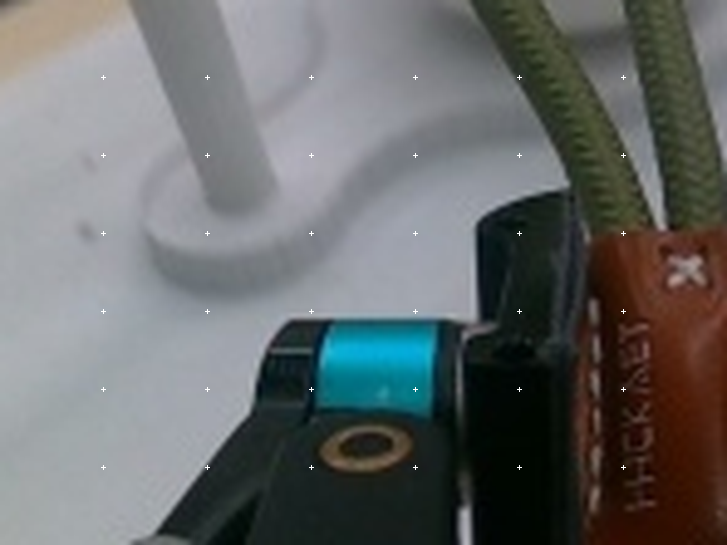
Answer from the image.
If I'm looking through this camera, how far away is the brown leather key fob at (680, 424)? 97 mm
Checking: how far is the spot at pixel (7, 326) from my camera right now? 314 mm
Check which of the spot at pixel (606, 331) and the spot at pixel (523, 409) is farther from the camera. the spot at pixel (606, 331)
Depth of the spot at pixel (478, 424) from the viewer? 82 mm
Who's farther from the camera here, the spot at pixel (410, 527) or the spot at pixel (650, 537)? the spot at pixel (650, 537)
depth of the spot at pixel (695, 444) 96 mm
